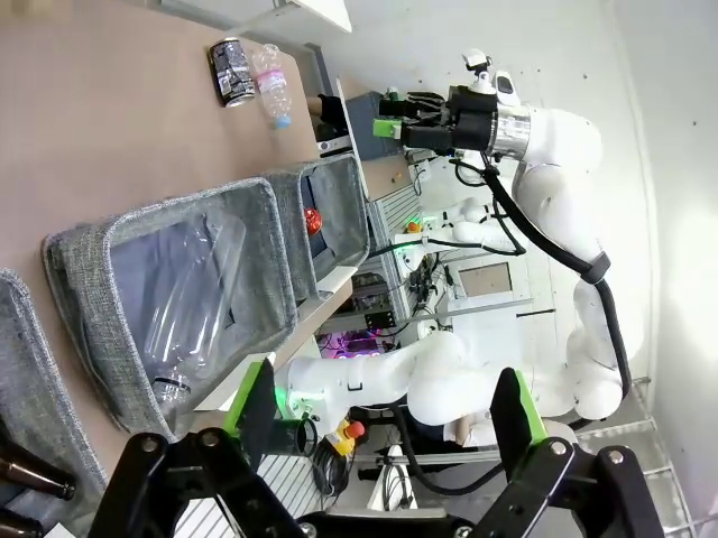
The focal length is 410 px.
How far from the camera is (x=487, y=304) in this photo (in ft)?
6.291

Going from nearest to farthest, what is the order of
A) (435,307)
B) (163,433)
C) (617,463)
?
(617,463) < (163,433) < (435,307)

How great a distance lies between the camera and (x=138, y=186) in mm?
440

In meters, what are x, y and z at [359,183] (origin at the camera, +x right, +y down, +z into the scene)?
(0.002, -0.193, 0.842)

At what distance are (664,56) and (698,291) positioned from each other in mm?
1670

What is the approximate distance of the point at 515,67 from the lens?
2.747 metres

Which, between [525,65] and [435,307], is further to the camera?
[525,65]

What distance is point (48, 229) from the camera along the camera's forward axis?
1.053 ft

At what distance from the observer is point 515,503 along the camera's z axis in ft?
0.249

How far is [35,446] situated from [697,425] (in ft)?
11.784

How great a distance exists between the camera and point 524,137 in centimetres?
51.8

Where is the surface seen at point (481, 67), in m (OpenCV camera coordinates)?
(0.171, -0.288, 0.498)

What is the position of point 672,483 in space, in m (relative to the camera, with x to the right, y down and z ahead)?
(2.607, 1.735, 2.320)

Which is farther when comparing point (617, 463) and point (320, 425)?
point (320, 425)

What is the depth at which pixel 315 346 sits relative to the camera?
1020 millimetres

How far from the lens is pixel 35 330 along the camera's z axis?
21.8 centimetres

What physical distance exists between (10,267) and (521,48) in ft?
11.073

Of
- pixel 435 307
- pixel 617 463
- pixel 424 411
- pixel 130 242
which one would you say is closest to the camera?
pixel 617 463

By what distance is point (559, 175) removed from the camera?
1.695 ft

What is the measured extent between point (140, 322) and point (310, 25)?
2953 mm

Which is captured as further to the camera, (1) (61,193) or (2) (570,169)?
(2) (570,169)

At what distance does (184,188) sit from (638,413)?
417.4 centimetres

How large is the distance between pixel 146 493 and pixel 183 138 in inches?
21.37
